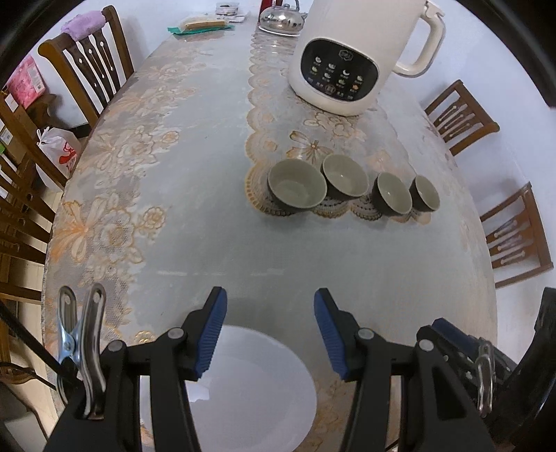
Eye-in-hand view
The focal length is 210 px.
In terms of distance to the camera, which is greater: the white kettle at (343, 66) or the white plate at (257, 393)? the white kettle
Looking at this photo, what's the depth of the surface at (245, 332)? about 147 mm
How far are the white plate at (257, 393) and the worktop at (208, 216) from each other? about 171 mm
I need to know: is the worktop at (208, 216) over 350 mm from the camera? no
So how far is the surface at (333, 129) from the white kettle at (343, 66)? about 107 mm
Pick the nearer of the surface at (247, 369) and the surface at (252, 170). the surface at (247, 369)
Give me the range from the camera to the surface at (333, 129). about 293 mm
From this vantage point, how far off is the surface at (238, 114)? about 266 mm
